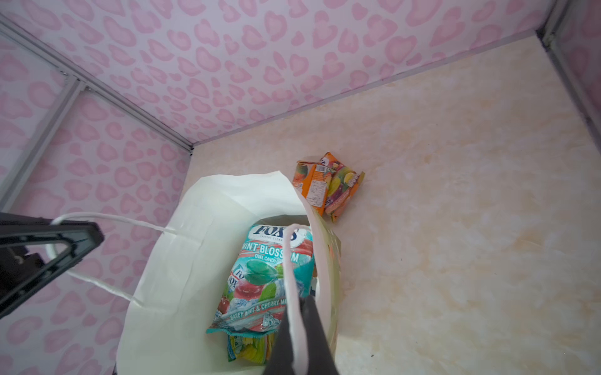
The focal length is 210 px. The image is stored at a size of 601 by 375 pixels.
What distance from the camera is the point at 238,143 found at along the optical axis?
31.42 inches

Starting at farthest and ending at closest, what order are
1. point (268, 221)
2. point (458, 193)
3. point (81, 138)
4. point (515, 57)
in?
point (81, 138) > point (515, 57) > point (458, 193) > point (268, 221)

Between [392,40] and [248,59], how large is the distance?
1.273 feet

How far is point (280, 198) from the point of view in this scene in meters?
0.253

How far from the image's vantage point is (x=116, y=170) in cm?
74.3

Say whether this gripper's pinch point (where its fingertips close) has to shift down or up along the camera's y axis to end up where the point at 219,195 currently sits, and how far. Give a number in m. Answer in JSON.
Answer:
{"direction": "up", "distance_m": 0.043}

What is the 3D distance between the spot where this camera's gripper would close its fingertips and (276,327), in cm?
13.9

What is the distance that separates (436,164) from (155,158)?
97.8 centimetres

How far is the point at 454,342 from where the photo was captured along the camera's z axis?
0.346 m

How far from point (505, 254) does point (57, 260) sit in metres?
0.559

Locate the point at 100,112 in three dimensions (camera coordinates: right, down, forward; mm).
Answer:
(-678, -243, 717)

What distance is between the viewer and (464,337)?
13.46 inches

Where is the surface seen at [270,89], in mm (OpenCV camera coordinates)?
(-92, -301, 685)

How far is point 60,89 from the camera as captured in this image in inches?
24.85

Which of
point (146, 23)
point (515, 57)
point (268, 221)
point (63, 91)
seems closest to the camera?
point (268, 221)

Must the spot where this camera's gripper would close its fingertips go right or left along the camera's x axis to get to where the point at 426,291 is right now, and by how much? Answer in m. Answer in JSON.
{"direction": "right", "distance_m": 0.237}

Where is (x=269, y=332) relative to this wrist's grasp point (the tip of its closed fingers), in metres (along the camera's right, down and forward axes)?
(-0.027, 0.083, 0.113)

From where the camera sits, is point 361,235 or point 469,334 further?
point 361,235

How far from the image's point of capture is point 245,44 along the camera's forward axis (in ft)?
1.854

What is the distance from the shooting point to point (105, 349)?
66.3 centimetres

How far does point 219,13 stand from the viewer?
1.656 ft

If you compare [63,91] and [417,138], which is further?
[63,91]

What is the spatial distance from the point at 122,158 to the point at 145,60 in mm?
343

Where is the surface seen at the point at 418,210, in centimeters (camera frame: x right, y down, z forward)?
(25.1, 4.3, 44.0)

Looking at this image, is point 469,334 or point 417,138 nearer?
point 469,334

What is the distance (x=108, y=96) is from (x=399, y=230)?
3.231 ft

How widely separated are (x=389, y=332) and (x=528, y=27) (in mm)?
699
